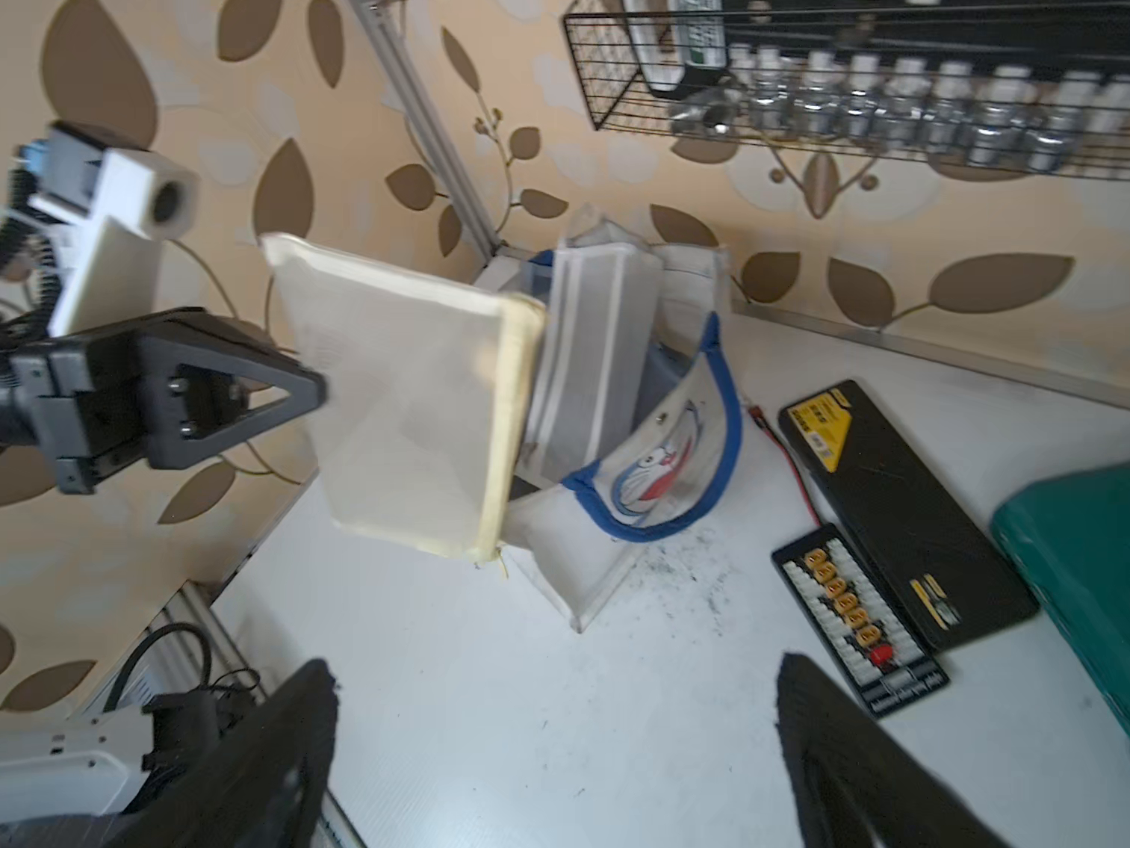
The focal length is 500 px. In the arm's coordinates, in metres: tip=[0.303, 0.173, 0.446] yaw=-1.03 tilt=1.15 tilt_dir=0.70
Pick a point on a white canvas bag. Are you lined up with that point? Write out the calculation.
White canvas bag: at (655, 461)
Spot straight below the gripper: (723, 793)
Gap right in the picture ≈ 0.000 m
Gap up in the picture ≈ 0.203 m
Picture right, in the arm's axes = (cos(yaw), sin(yaw)) = (cos(-1.03), sin(-1.03)) = (0.515, -0.857)
Picture up, in the arm's axes = (-sin(yaw), cos(yaw)) = (0.857, 0.515)
Move = gap right · picture right + gap up · picture up = 0.000 · (0.515, -0.857) + 0.203 · (0.857, 0.515) = (0.174, 0.105) m
New position = tip + move = (0.303, 0.173) + (0.174, 0.105) = (0.477, 0.278) m
Length of the move = √(0.174² + 0.105²) = 0.203 m
Lined up (within 0.02 m)? 0.203 ≥ 0.02, so no
